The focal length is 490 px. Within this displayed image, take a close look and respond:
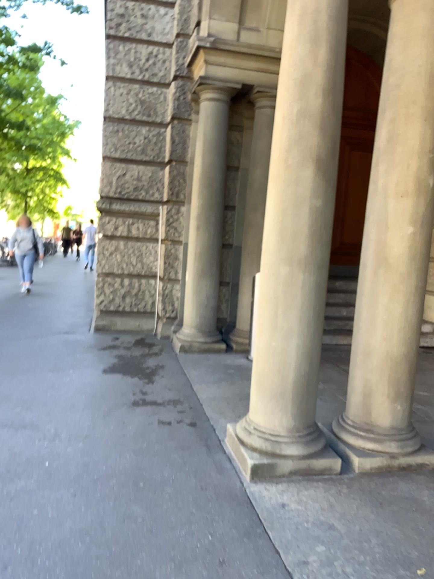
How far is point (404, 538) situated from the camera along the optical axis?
2.34 m

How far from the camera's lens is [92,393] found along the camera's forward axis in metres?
4.15

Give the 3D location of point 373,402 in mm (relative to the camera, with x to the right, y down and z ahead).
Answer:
(995, 736, 3129)

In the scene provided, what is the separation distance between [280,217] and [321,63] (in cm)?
89

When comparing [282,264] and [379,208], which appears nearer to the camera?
[282,264]

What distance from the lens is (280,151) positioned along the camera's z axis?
111 inches

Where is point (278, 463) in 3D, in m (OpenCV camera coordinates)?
(0.36, 1.04, 2.90)

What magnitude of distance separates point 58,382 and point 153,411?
1.09 metres

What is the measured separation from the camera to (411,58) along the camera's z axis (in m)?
2.90

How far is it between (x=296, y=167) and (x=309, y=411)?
1.50 m

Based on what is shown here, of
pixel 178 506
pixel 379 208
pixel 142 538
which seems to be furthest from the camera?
pixel 379 208

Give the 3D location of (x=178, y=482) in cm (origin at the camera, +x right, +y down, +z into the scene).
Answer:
(-22, 110, 277)

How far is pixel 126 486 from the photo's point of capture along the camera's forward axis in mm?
2695

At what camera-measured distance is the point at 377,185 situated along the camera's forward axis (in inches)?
119

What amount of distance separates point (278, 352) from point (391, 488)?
1003 millimetres

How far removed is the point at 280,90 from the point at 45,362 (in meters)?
3.58

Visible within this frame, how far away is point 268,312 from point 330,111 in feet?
3.96

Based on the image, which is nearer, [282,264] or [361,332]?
[282,264]

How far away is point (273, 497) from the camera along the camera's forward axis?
2641mm

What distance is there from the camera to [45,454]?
3.01 metres

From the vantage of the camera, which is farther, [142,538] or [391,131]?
[391,131]

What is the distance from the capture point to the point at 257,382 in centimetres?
303

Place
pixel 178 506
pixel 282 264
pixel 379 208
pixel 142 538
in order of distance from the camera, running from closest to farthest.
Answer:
1. pixel 142 538
2. pixel 178 506
3. pixel 282 264
4. pixel 379 208
